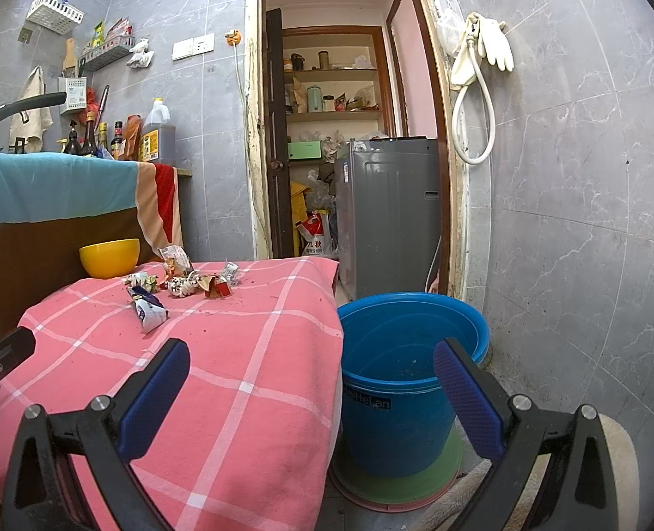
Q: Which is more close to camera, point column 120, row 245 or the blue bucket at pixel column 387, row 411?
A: The blue bucket at pixel column 387, row 411.
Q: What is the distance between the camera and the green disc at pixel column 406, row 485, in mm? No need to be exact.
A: 396 mm.
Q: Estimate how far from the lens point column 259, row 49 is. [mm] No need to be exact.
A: 770 mm.
